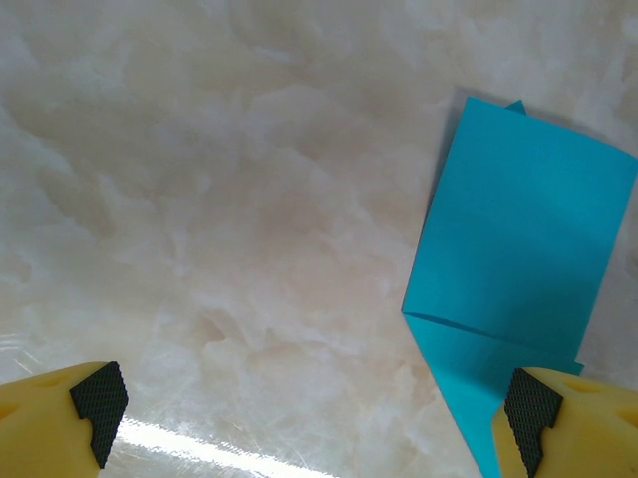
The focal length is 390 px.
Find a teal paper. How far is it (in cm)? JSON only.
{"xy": [525, 213], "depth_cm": 18.7}
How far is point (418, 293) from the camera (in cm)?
17.5
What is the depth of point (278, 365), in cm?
15.9
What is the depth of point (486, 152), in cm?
17.9
